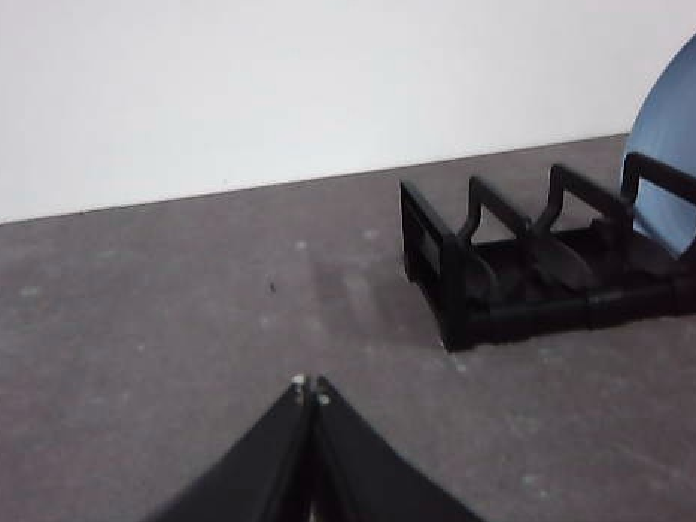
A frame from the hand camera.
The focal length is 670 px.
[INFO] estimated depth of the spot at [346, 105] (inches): 31
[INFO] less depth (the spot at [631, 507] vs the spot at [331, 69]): spot at [631, 507]
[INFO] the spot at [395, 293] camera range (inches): 20
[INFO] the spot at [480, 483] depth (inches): 13
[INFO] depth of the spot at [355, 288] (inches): 21
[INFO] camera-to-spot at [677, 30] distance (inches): 32
